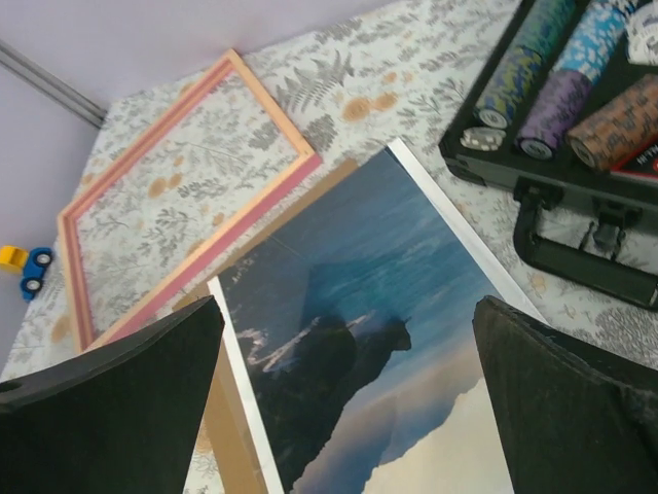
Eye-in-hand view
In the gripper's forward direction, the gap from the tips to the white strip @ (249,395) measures 10.3 cm.
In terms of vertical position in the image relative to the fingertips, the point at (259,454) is further down.
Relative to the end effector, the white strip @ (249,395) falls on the left.
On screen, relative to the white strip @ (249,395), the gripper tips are higher.
